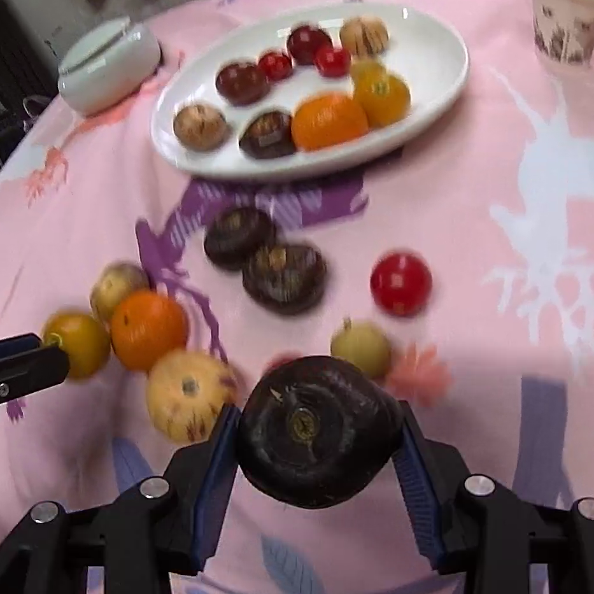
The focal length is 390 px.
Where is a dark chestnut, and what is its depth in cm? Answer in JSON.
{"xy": [240, 83], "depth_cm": 26.7}
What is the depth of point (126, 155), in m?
0.307
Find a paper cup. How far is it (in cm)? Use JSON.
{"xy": [565, 45], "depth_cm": 21.3}
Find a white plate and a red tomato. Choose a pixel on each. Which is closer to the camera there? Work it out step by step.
White plate: at (427, 54), depth ≈ 26.3 cm
Red tomato: at (399, 281), depth ≈ 17.6 cm
Depths: 17.6 < 26.3
Closer: red tomato
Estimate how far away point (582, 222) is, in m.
0.182
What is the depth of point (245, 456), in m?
0.103
